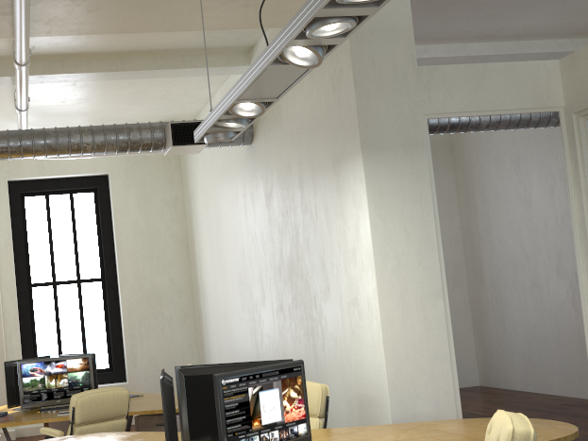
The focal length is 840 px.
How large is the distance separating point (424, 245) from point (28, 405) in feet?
14.6

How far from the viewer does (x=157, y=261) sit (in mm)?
13036

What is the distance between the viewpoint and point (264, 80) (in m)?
4.79

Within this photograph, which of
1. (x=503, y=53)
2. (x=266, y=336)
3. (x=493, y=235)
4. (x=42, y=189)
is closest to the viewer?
(x=266, y=336)

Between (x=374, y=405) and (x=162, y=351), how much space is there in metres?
6.66

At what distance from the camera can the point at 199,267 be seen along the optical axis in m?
12.6

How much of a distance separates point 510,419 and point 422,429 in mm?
1666

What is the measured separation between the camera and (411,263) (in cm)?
674

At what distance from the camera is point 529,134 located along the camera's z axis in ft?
42.1

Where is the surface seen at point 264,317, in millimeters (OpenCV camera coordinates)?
(-336, 1100, 9509)

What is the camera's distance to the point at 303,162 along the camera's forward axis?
26.2ft

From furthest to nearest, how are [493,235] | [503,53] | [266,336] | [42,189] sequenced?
[493,235]
[42,189]
[503,53]
[266,336]

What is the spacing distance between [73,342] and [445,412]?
14.9m

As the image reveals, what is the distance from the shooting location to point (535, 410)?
11.2 metres

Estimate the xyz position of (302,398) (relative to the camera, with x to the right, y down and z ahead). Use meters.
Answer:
(0.05, 1.06, 5.01)

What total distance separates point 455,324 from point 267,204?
641 centimetres

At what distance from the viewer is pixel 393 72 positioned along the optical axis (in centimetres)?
690

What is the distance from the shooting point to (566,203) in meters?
12.1

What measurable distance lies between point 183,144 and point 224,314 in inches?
125

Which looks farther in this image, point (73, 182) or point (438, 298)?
point (73, 182)

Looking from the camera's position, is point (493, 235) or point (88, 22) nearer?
point (88, 22)

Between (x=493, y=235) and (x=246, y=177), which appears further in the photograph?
(x=493, y=235)

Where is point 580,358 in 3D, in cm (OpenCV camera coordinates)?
(381, 188, 1204)
